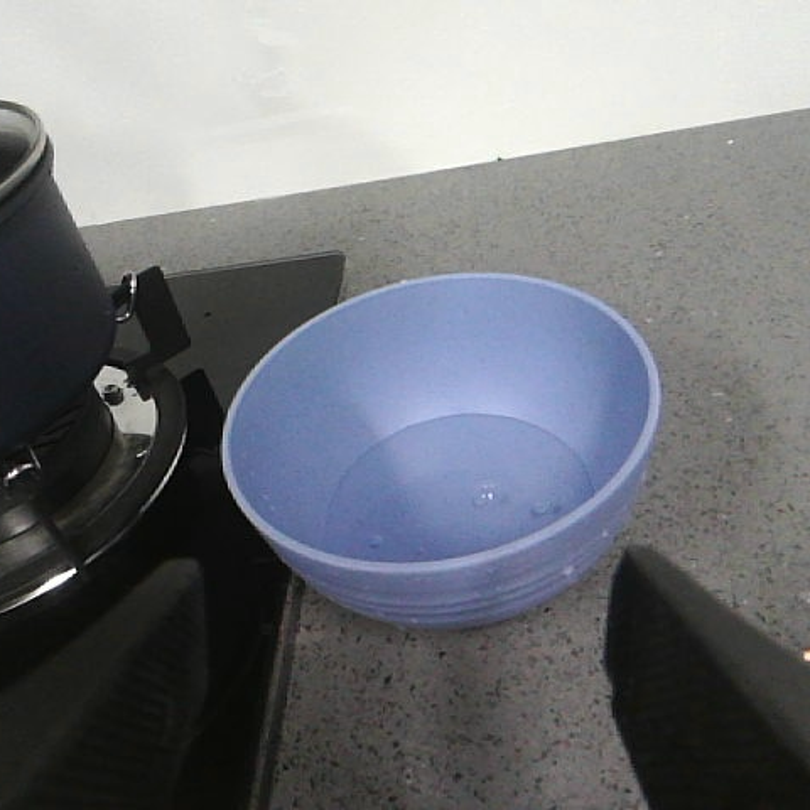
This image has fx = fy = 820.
**Question:** how far do I still have to push forward to be even with the light blue bowl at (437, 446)
**Answer:** 22.2 centimetres.

**Question:** Which side of the fingers is the light blue bowl on, and how far over?
**Answer:** Right 1.3 centimetres.

